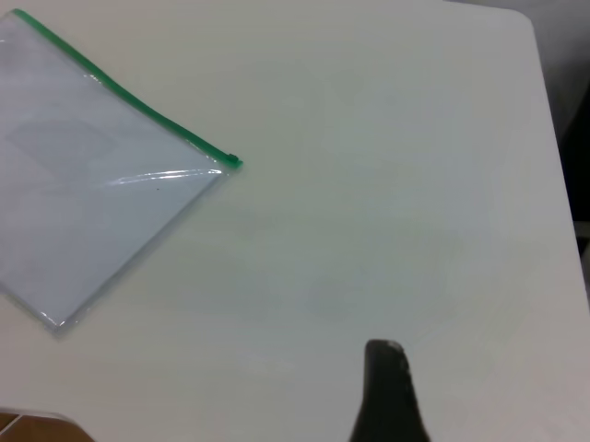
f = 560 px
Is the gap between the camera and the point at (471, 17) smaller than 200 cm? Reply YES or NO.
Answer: YES
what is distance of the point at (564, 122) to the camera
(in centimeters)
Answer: The camera is 102.0 cm from the point at (564, 122).
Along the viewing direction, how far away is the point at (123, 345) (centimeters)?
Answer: The camera is 47.3 cm from the point at (123, 345).
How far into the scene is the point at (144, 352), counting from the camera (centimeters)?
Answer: Somewhere near 47.1 cm.
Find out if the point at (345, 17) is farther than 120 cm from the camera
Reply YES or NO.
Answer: NO
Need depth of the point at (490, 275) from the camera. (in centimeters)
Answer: 53.3 cm.
